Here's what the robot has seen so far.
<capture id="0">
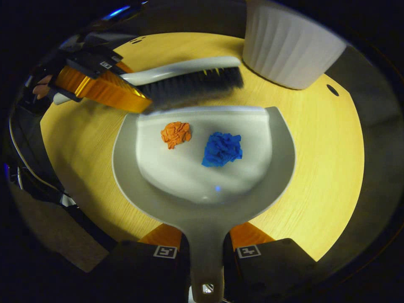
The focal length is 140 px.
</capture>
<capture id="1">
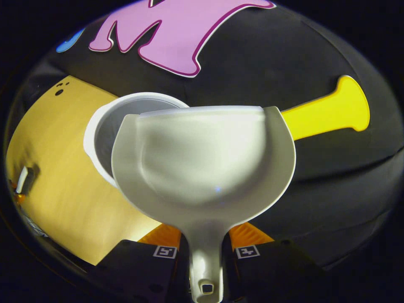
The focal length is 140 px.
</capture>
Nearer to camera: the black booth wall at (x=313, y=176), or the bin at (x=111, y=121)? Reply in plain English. In the comparison between the black booth wall at (x=313, y=176) and the bin at (x=111, y=121), the closer to the camera is the bin.
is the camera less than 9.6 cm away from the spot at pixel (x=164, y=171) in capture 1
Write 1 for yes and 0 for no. 0
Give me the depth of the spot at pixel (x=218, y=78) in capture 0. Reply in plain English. Seen from the camera, the spot at pixel (x=218, y=78) in capture 0 lies at a depth of 16 cm.
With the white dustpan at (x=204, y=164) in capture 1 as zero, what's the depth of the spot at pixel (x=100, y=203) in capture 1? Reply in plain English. The front-to-back separation from the white dustpan at (x=204, y=164) in capture 1 back to the spot at pixel (x=100, y=203) in capture 1 is 13 cm.
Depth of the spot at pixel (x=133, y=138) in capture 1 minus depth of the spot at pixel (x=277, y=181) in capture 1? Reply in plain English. Along the depth axis, the spot at pixel (x=133, y=138) in capture 1 lies beyond the spot at pixel (x=277, y=181) in capture 1 by 4 cm.
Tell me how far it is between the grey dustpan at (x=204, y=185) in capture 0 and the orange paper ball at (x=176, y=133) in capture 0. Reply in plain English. A straight line from the grey dustpan at (x=204, y=185) in capture 0 to the orange paper ball at (x=176, y=133) in capture 0 would be 8 cm long.
